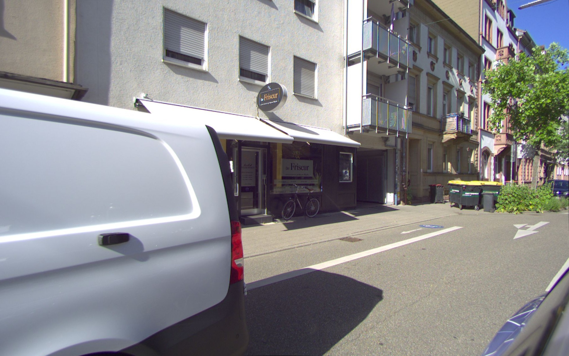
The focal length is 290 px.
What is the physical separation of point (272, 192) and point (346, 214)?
3.26 m

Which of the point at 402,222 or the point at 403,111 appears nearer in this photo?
the point at 402,222

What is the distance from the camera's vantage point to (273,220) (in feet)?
30.6

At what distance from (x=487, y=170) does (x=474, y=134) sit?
472 centimetres

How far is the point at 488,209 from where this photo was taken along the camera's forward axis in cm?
1384

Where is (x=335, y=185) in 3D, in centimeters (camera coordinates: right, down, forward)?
(217, 41, 1172)

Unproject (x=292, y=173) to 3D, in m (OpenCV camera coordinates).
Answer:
(0.42, -0.03, 10.25)

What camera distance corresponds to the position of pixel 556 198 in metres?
14.1

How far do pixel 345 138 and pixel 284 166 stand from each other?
230cm

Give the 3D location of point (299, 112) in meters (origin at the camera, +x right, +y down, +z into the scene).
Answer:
(0.68, -2.15, 10.51)

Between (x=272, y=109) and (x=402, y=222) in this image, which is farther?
(x=402, y=222)

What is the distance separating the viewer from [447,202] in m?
16.2

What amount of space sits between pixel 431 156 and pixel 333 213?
1025 cm

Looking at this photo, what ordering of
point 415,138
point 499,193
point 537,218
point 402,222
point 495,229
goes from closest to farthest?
point 495,229 → point 402,222 → point 537,218 → point 499,193 → point 415,138

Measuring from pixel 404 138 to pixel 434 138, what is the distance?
547 cm

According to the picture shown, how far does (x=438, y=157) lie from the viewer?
18000 mm

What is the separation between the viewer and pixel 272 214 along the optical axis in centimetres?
968

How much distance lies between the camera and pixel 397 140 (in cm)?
1484

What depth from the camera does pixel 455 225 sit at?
9.40m

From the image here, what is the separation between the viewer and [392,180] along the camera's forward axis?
14.9 m

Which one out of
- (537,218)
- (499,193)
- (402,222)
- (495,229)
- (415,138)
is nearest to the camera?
(495,229)

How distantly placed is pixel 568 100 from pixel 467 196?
6.68 meters
